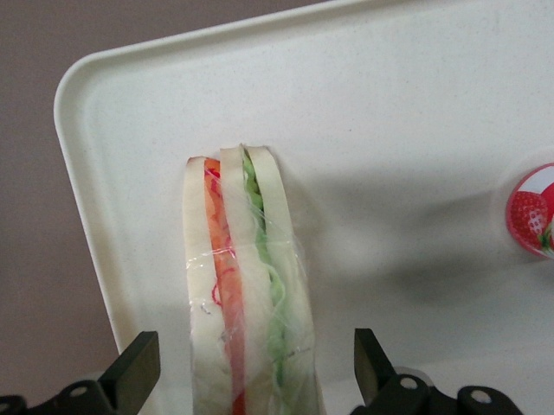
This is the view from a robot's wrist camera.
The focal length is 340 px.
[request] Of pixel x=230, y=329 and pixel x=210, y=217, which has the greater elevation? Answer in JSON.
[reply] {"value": "pixel x=230, y=329"}
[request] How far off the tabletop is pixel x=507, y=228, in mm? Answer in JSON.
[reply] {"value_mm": 0}
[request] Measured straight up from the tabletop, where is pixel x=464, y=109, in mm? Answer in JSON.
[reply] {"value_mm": 0}
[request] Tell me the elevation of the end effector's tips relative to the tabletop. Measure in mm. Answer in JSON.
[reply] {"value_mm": 38}
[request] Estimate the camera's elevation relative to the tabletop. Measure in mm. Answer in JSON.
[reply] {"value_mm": 185}
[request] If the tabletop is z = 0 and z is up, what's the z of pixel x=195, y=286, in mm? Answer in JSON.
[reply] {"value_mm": 58}
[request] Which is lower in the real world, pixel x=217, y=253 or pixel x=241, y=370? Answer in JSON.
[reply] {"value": "pixel x=217, y=253"}
